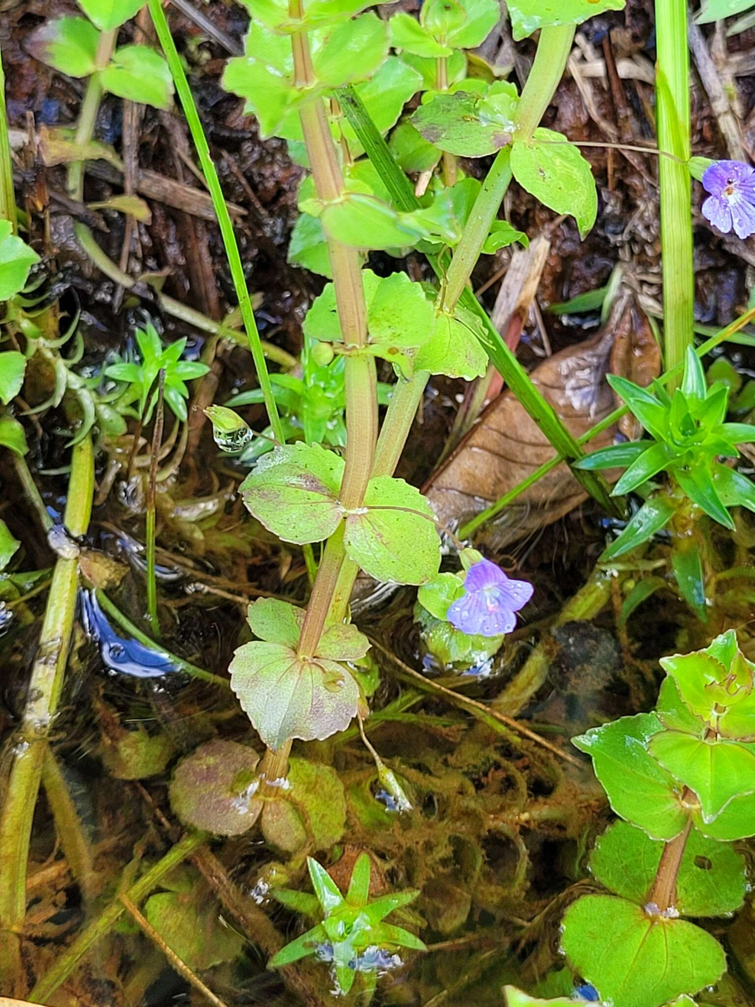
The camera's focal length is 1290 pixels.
* **the twig at (x=474, y=705) estimated length:** 0.03 m
* **the plant stem at (x=153, y=511) estimated length:** 0.03 m
* **3D dist the brown dead leaf at (x=526, y=442) to the pointed leaf at (x=635, y=774):** 0.06 m
* **the brown dead leaf at (x=526, y=442) physical width:** 0.02 m
* **lens-to-plant stem at (x=153, y=511) distance:** 0.15 m
* **depth order the brown dead leaf at (x=526, y=442) vs the green leaf at (x=695, y=876) - farther:** the brown dead leaf
